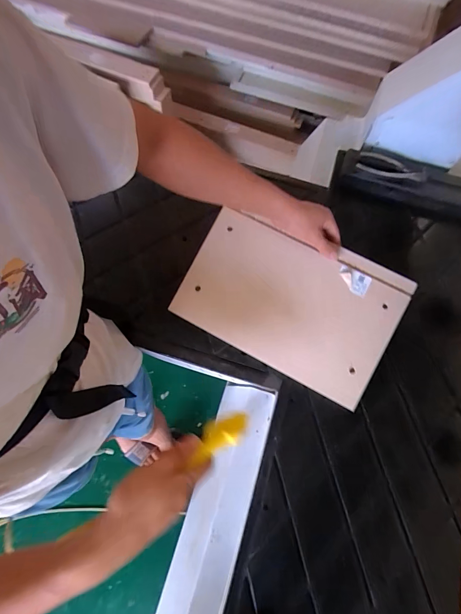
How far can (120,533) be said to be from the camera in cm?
30.3

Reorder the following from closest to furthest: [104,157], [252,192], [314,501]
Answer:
[104,157] → [252,192] → [314,501]

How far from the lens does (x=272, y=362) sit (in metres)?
0.598

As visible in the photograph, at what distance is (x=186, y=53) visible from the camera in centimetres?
139.5

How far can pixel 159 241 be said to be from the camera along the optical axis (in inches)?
27.52

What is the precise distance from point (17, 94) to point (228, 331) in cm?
45.6

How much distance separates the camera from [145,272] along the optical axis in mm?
663

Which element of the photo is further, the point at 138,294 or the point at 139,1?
the point at 139,1

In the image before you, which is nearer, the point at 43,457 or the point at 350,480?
the point at 43,457

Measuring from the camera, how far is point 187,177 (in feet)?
1.521

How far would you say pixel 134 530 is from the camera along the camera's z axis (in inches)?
12.20

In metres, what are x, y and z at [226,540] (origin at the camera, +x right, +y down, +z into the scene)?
(-0.007, 0.403, 0.543)

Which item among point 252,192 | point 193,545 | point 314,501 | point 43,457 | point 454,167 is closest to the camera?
point 43,457

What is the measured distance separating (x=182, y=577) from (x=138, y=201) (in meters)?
0.769

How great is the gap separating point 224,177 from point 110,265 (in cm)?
34.6

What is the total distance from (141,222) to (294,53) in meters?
1.082

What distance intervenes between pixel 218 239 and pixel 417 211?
488 mm

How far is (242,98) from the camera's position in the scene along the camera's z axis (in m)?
1.469

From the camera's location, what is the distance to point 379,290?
584mm

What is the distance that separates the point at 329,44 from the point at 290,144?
36.1 cm

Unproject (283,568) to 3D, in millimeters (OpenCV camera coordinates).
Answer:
(85, 422, 508)

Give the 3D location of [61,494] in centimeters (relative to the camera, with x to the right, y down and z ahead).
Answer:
(-31.1, 34.4, 57.7)

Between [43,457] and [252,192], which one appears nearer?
[43,457]
